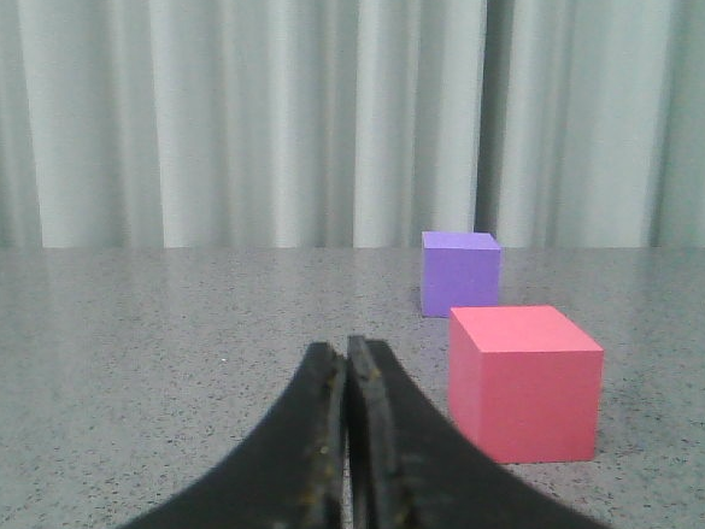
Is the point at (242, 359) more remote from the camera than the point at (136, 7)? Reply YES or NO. NO
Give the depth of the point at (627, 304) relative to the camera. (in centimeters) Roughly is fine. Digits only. 53
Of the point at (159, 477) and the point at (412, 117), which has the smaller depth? point at (159, 477)
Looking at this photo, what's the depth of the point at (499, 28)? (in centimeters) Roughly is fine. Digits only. 67
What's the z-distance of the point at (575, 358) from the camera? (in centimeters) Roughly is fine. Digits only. 29
